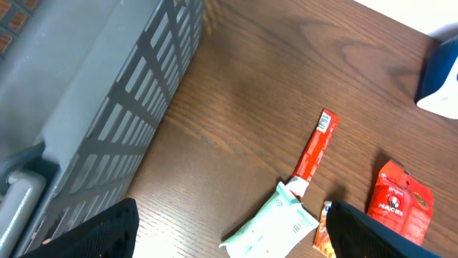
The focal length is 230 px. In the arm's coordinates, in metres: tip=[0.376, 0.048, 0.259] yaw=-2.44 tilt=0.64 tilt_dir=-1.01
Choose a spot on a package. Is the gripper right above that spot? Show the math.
Package: pixel (322, 244)
Going straight down, the gripper lands at: (210, 181)
Gap right in the image ≈ 0.168 m
Gap up in the image ≈ -0.089 m
Image right, in the arm's axes = (cos(yaw), sin(yaw)) = (cos(-2.44), sin(-2.44)) = (-0.764, -0.645)
Image up, in the arm's axes = (-sin(yaw), cos(yaw)) = (0.645, -0.764)
Move = gap right * image right + gap up * image up = 0.168 * (-0.764, -0.645) + (-0.089) * (0.645, -0.764) = (-0.186, -0.040) m
Goal = tip + move = (0.376, 0.048) + (-0.186, -0.040) = (0.190, 0.008) m
Distance to move = sqrt((-0.186)^2 + (-0.040)^2) = 0.190 m
Lined up (within 0.02 m)? 0.190 >= 0.02, so no
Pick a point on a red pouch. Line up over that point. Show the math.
Red pouch: pixel (403, 200)
Going straight down, the gripper lands at: (210, 181)
Gap right in the image ≈ 0.282 m
Gap up in the image ≈ -0.025 m
Image right, in the arm's axes = (cos(yaw), sin(yaw)) = (cos(-2.44), sin(-2.44)) = (-0.764, -0.645)
Image up, in the arm's axes = (-sin(yaw), cos(yaw)) = (0.645, -0.764)
Move = gap right * image right + gap up * image up = 0.282 * (-0.764, -0.645) + (-0.025) * (0.645, -0.764) = (-0.232, -0.163) m
Goal = tip + move = (0.376, 0.048) + (-0.232, -0.163) = (0.144, -0.115) m
Distance to move = sqrt((-0.232)^2 + (-0.163)^2) = 0.284 m
Lined up before moving (within 0.02 m)? 0.284 >= 0.02, so no
